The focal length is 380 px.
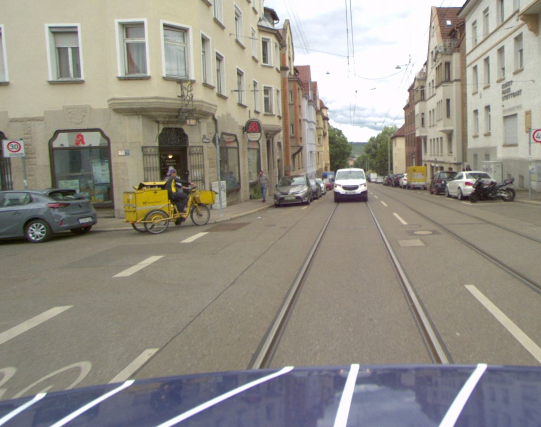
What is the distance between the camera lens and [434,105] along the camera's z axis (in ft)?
121

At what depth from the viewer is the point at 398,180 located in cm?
4147

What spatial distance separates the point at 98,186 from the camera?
15314mm

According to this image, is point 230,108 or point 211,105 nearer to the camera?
point 211,105

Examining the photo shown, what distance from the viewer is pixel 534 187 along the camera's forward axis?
15640 mm

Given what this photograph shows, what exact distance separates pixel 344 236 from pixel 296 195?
9384 mm

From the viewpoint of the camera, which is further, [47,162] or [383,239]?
[47,162]

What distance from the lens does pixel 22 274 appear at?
853 centimetres

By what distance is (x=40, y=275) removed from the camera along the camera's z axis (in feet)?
27.2

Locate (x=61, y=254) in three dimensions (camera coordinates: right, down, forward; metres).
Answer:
(-4.56, 0.87, 10.10)

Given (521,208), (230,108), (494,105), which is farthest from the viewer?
(494,105)

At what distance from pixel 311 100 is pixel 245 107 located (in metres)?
33.3

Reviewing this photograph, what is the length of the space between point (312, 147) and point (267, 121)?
28265 millimetres

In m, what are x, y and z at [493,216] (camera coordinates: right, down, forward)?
(7.39, 0.17, 11.21)

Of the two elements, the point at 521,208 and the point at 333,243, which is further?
the point at 521,208

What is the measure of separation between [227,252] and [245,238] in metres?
1.66

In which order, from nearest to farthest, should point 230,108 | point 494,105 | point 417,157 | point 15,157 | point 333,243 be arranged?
1. point 333,243
2. point 15,157
3. point 230,108
4. point 494,105
5. point 417,157

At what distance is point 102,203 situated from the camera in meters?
15.2

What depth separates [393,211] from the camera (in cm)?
1469

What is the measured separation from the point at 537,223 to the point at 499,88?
14626 millimetres

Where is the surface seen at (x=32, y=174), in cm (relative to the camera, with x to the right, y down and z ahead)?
(-800, -146, 1542)

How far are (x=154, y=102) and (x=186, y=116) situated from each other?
1179mm

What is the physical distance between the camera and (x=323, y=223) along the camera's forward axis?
12.1m
